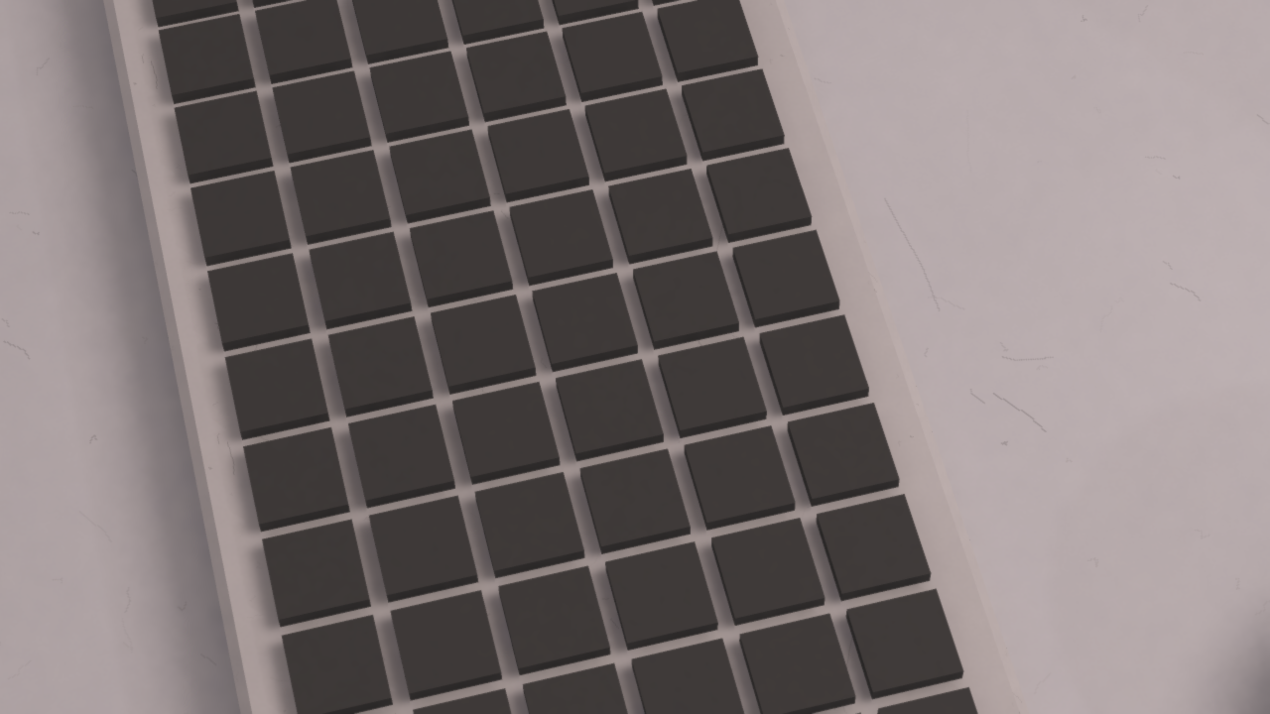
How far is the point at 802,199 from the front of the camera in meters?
0.535

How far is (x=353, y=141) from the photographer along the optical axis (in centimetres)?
54.4

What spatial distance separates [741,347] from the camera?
0.519m

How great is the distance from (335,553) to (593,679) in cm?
5.1

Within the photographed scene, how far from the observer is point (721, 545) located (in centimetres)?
49.9

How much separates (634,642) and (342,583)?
0.052m

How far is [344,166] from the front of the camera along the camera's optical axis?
0.540 metres

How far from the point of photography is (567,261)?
529mm

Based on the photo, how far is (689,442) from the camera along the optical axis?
0.513 metres

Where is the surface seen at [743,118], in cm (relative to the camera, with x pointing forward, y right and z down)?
(54.5, 2.1, -4.5)

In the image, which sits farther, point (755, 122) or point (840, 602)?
point (755, 122)

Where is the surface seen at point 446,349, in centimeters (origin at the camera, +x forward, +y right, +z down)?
(52.0, -3.4, -0.1)

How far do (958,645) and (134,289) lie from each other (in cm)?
17.2

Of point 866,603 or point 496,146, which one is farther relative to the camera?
point 496,146

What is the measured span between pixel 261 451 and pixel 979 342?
0.136 meters

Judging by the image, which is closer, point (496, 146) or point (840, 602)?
point (840, 602)

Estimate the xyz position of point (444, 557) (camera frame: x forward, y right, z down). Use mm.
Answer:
(498, -33, 35)

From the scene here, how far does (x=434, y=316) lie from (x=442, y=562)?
50 millimetres

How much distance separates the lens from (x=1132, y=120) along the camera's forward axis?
56.4 cm

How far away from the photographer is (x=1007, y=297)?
1.785 feet

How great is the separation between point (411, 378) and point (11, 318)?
8.3 centimetres
